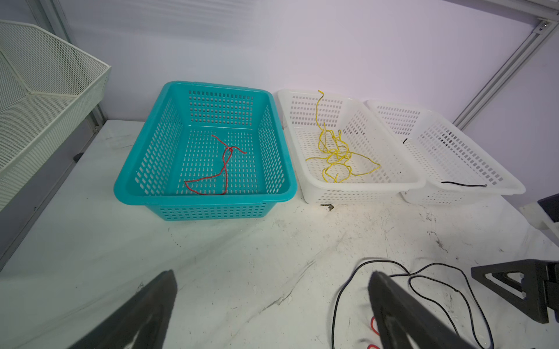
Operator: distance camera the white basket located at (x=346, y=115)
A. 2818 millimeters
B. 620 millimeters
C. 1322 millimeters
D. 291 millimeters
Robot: B
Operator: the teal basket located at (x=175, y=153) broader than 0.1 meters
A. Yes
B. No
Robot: A
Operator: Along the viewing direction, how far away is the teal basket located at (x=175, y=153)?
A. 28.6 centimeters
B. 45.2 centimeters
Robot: B
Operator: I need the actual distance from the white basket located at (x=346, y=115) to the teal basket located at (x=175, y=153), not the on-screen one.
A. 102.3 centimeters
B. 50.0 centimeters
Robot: B
